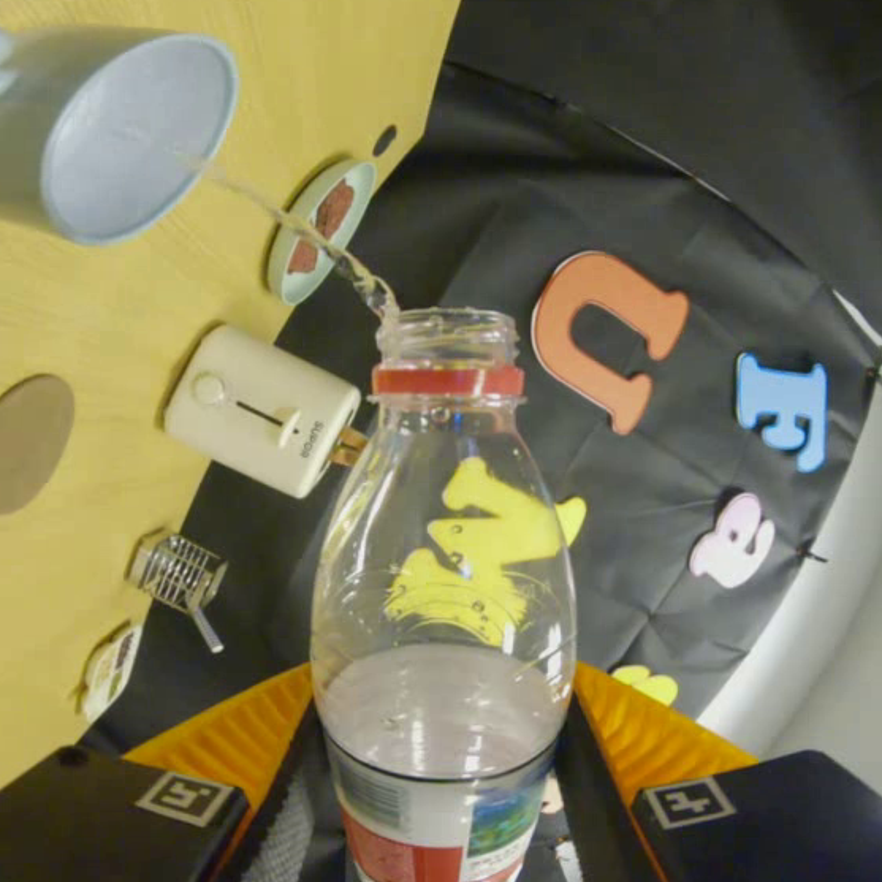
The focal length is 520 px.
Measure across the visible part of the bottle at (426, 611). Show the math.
Real span ≈ 5.5 cm
Endpoints: (312, 611), (574, 611)
Span in pixels = 574 - 312 = 262 px
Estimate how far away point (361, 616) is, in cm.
9.7
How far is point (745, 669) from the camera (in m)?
1.288
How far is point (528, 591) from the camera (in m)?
0.098
